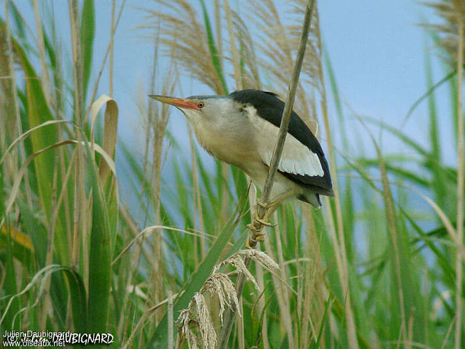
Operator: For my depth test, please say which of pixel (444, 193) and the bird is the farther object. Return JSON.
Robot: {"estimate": "pixel (444, 193)"}
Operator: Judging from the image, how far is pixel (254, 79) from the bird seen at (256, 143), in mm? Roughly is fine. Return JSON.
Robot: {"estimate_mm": 95}
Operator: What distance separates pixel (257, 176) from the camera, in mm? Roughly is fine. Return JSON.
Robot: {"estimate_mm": 1034}
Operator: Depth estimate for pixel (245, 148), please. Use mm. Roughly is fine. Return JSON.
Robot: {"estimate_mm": 1001}
